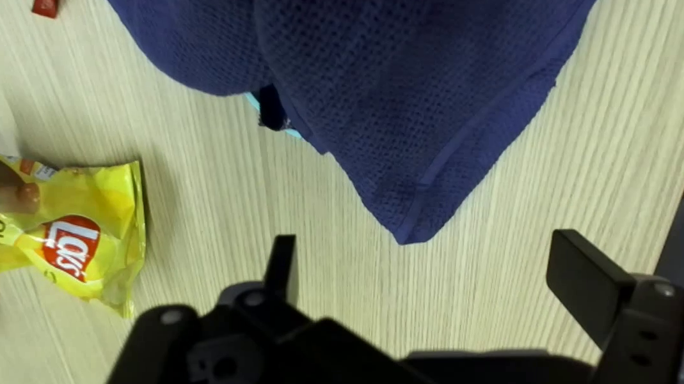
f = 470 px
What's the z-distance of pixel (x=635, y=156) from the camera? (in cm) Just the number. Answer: 29.9
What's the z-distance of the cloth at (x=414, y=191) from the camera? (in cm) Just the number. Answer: 27.5
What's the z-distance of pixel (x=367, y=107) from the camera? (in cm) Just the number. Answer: 22.2
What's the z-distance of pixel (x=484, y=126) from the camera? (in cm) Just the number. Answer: 26.6
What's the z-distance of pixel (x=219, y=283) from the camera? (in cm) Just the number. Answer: 38.9
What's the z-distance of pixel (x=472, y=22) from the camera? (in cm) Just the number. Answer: 20.7
